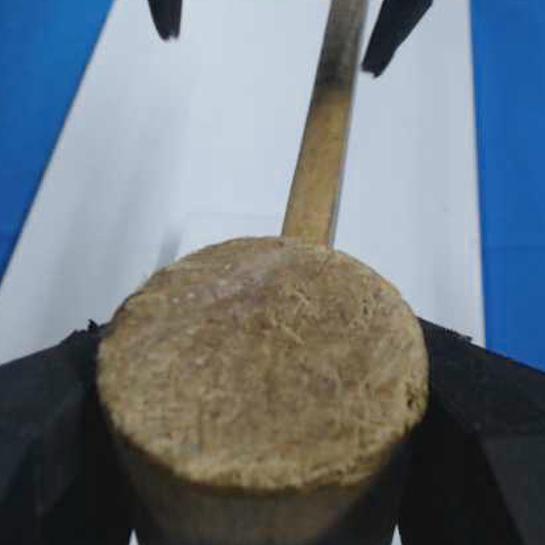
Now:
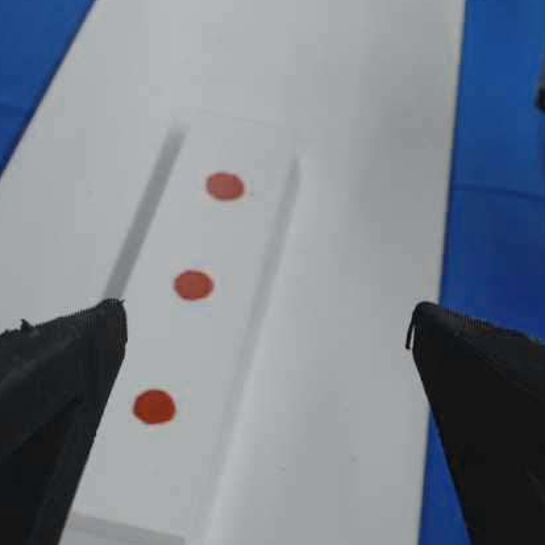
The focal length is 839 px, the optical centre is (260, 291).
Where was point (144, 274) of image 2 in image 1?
hidden
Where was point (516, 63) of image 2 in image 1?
[534, 98]
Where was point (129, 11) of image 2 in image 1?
[108, 108]
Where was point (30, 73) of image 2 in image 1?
[11, 192]
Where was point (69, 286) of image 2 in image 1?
hidden
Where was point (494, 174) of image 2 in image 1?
[526, 229]
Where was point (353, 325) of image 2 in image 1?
hidden
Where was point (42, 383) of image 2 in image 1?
on the gripper
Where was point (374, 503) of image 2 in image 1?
out of view
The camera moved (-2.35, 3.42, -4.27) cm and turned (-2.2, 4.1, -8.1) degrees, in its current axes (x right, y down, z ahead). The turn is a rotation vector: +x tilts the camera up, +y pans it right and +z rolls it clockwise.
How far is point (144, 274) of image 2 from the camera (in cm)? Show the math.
In image 1: hidden, so can't triangulate
Estimated depth ≈ 37.0 cm
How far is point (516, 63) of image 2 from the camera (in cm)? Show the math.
In image 1: (534, 98)
Lens distortion: small
With the camera's turn undone = (534, 98) rotated by (2.2, -4.1, 8.1) degrees = (497, 104)
Disparity in y = 104 - 63 = 41 px
Pixels from centre = 104 - 291 = -187 px
Depth = (focal length × move down - pixels from centre × move ahead) / disparity = (839 × 3.42 - (-187) × (-4.27)) / 41 = (2869.38 - 798.49) / 41 = 2070.89 / 41 = 50.5 cm
